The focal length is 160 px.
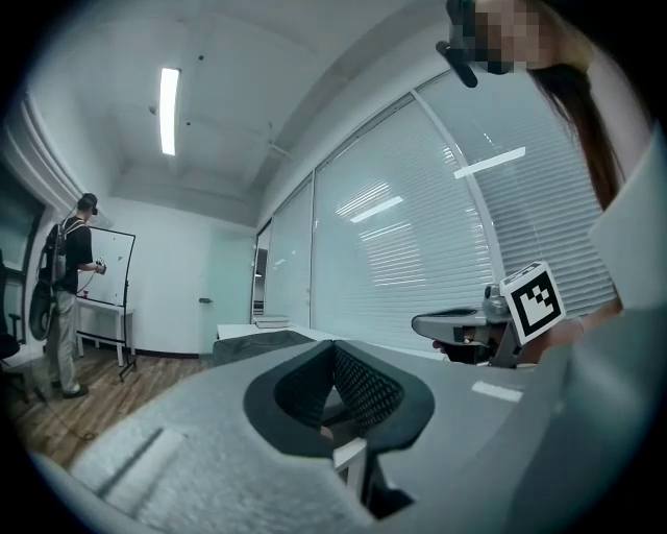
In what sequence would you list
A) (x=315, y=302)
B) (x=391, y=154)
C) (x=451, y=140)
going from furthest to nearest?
1. (x=315, y=302)
2. (x=391, y=154)
3. (x=451, y=140)

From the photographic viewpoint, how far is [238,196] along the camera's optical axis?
2.988 m

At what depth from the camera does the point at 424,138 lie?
0.642m

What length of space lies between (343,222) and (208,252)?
2.748 metres

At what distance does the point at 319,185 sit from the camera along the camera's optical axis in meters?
1.402

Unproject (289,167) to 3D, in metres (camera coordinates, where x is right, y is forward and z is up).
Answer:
(-0.664, 2.197, 1.525)

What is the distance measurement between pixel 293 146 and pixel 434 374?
3.168 metres

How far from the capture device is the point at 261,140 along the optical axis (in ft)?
6.154

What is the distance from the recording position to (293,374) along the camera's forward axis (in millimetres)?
69

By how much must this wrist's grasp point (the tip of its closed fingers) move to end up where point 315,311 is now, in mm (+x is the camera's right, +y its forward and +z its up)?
(-131, 1039, -299)

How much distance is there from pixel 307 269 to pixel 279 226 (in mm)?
1082

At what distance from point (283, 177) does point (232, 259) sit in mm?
1787

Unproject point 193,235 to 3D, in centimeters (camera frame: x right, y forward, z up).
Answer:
(-254.6, 232.5, 54.0)

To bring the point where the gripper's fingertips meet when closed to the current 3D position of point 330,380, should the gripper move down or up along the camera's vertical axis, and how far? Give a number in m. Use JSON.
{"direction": "down", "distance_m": 0.030}

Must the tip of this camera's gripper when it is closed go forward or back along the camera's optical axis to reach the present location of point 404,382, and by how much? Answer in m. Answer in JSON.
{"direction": "back", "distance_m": 0.054}

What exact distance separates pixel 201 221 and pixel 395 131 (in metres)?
3.338

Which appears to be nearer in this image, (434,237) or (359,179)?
(434,237)

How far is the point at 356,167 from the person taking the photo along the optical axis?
1.036 meters

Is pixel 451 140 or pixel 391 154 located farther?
pixel 391 154

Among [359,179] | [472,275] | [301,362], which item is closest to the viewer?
[301,362]

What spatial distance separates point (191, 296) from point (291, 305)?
216.3 cm

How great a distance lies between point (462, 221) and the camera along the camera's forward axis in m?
0.504

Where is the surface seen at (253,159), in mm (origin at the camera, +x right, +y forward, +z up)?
(-1441, 2421, 1956)

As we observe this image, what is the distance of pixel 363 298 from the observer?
83.3 centimetres

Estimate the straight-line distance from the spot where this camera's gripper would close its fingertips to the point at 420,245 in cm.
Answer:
66.4

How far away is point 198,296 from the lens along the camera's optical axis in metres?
2.241
